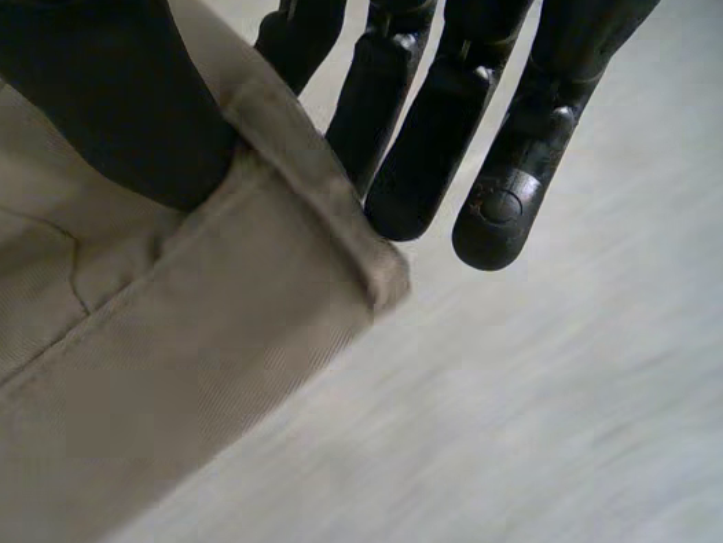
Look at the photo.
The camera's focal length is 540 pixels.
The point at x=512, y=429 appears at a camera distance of 517 millimeters.
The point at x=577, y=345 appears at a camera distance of 553 millimeters.
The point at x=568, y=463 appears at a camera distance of 513 millimeters.
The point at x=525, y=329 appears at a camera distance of 552 millimeters.
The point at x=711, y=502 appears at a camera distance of 518 millimeters.
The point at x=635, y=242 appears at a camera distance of 602 millimeters.
